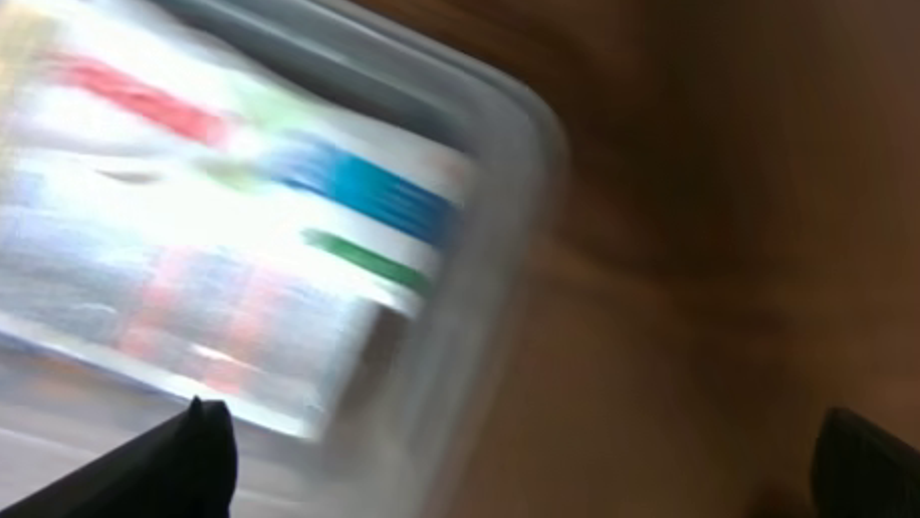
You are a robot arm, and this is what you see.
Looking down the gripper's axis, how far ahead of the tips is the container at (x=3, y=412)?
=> 9.5 cm
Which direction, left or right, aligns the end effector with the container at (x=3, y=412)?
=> left
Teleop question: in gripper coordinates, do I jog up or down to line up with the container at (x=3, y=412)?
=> down
